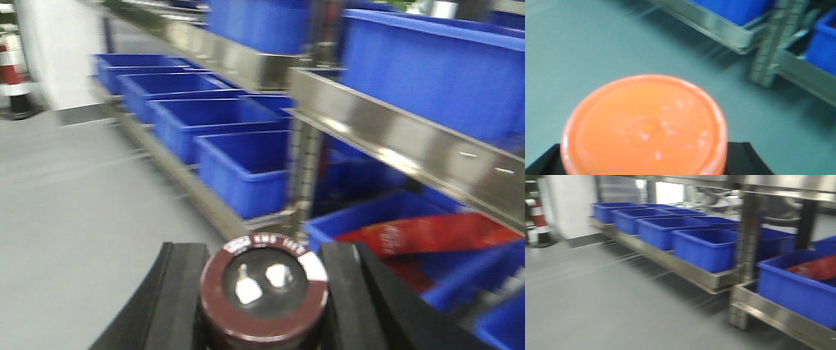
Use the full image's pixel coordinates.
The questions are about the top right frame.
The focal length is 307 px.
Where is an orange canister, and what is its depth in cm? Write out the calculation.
Location: (643, 139)
Opposite edges: (561, 156), (726, 156)
Size in pixels = 726 - 561 = 165 px
Real size ~ 5.0 cm
Distance from the camera = focal length * real size / size in pixels = 307 * 5.0 / 165 = 9.3 cm
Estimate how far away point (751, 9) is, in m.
1.26
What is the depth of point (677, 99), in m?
0.11
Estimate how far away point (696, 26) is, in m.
1.41
